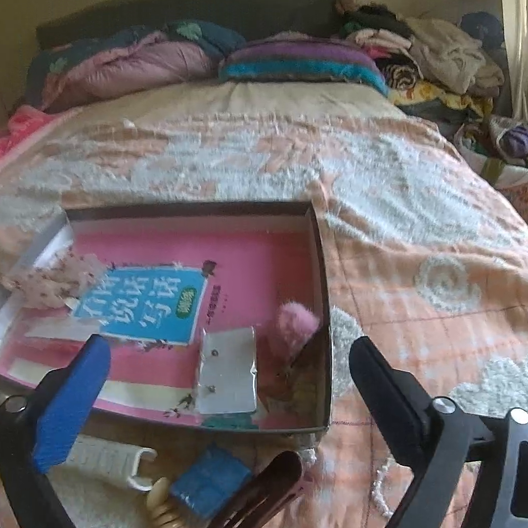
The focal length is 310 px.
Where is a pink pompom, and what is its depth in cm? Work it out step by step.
Position in the image: (295, 323)
Edge pixels: (271, 351), (306, 308)
Size in pixels = sqrt((306 - 271)**2 + (351 - 308)**2) = 55 px
True size ~ 3.6 cm
Distance = focal length * true size / size in pixels = 310 * 3.6 / 55 = 20.3 cm
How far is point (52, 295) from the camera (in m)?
0.244
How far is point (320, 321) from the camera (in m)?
0.200
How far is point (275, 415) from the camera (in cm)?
18.0
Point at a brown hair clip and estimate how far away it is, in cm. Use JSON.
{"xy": [278, 483], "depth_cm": 13.7}
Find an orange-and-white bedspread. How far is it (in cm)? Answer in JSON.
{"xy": [435, 268], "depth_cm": 24.9}
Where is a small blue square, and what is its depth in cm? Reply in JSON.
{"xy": [216, 474], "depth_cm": 14.3}
